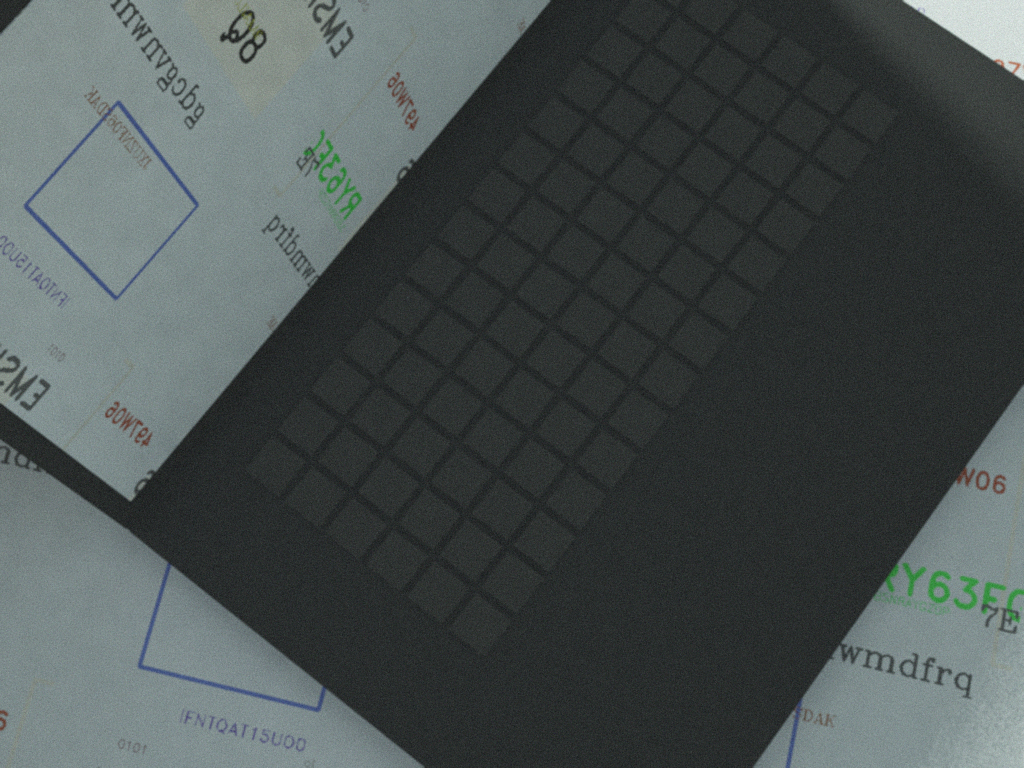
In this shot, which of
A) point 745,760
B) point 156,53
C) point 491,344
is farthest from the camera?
point 491,344

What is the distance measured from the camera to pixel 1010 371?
22.59 inches

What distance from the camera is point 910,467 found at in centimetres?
56.5

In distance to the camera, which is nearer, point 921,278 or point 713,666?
point 713,666

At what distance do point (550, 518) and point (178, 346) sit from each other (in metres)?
0.146

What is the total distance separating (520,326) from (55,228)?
0.190 m

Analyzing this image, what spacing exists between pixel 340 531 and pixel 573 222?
0.481 ft

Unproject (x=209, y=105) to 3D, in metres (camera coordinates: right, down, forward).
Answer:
(-0.093, -0.085, 0.472)

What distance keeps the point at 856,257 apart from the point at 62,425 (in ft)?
0.971

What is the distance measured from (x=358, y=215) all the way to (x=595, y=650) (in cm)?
18.2

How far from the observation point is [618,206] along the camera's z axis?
23.21 inches

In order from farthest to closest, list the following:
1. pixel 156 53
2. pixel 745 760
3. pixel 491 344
1. pixel 491 344
2. pixel 745 760
3. pixel 156 53

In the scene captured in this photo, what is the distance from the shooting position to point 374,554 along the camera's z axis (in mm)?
556

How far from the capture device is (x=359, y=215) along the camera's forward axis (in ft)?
1.885

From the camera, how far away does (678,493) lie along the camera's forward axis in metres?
0.563

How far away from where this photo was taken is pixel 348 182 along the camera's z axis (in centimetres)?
55.7

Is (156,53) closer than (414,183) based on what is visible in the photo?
Yes

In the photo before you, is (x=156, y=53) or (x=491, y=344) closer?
(x=156, y=53)

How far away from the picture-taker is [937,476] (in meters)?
0.564

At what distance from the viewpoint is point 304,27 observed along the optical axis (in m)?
0.488

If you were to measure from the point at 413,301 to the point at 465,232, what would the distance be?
3.4 centimetres

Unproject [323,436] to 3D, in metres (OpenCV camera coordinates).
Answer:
(-0.069, 0.019, 0.567)

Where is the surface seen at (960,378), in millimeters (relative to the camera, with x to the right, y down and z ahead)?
(167, -2, 573)
